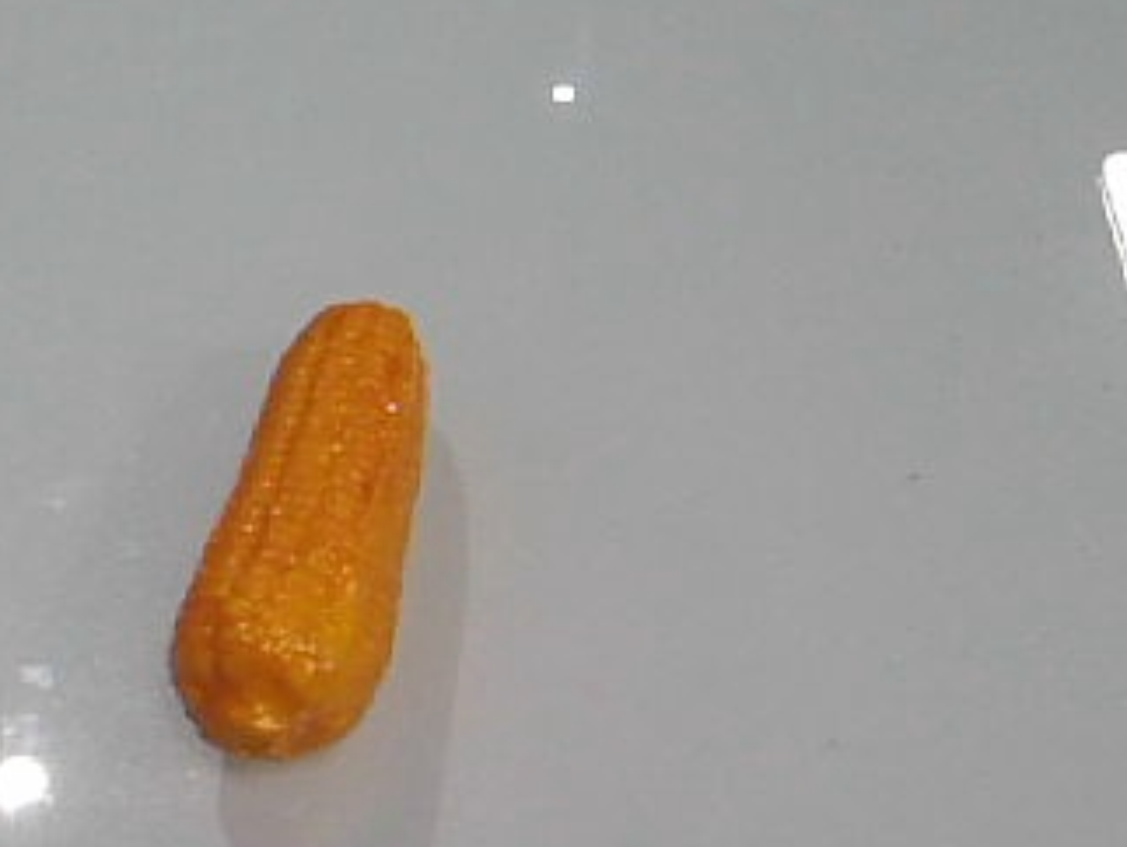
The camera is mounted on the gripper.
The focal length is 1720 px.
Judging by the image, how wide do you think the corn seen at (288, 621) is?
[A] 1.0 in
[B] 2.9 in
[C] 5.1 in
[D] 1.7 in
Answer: D
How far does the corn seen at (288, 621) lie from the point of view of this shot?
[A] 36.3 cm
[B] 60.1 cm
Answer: A
